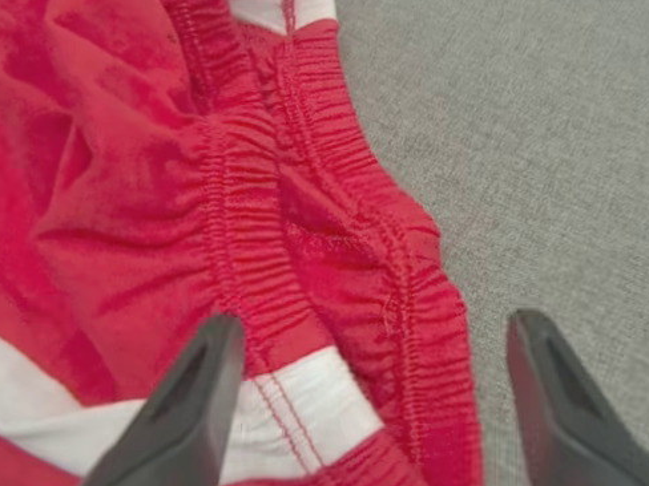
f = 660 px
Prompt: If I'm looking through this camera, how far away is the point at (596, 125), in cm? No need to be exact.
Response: 19 centimeters

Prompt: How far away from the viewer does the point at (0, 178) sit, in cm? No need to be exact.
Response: 16 centimeters

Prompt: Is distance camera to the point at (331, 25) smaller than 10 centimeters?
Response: No

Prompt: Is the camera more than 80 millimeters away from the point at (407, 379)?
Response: Yes

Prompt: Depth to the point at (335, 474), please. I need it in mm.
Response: 121 millimeters

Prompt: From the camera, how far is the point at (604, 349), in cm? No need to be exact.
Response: 15 centimeters

